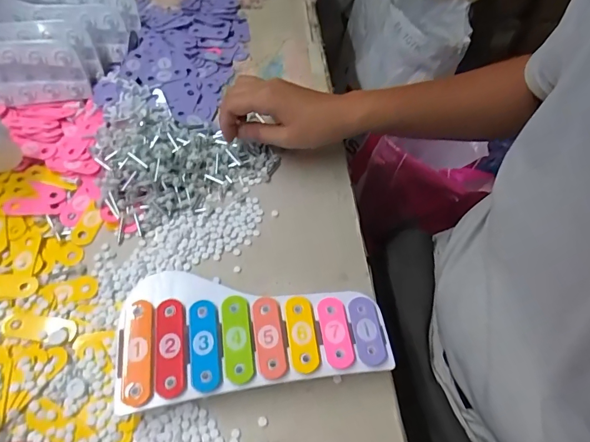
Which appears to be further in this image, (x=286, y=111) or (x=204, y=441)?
(x=286, y=111)

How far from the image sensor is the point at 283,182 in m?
0.486

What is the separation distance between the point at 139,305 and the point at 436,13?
0.966 m

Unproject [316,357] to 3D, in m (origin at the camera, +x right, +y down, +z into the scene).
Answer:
(0.018, 0.113, 0.341)

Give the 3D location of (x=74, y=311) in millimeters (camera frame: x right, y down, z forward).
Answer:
(-209, 86, 393)

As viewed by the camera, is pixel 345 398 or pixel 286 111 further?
pixel 286 111

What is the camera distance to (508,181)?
13.97 inches

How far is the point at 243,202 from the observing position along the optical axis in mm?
465

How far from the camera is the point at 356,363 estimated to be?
0.342 metres

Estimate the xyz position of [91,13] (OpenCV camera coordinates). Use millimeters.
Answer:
(-271, -277, 554)

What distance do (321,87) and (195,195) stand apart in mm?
275

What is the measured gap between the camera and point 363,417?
1.149 feet

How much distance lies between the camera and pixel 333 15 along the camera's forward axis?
1.171 m

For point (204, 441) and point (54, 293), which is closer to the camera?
point (204, 441)

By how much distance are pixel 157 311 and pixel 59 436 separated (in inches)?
4.78

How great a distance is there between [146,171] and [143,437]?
0.259 metres

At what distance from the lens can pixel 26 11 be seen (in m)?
0.535

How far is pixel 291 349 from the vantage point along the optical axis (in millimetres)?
345

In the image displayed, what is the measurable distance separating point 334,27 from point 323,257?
3.150ft

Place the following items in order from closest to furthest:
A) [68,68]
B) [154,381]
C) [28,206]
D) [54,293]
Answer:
[154,381]
[54,293]
[28,206]
[68,68]

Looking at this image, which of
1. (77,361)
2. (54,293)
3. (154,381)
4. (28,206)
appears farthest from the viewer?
(28,206)

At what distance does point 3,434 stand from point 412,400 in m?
0.386

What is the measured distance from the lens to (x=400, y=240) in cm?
52.5
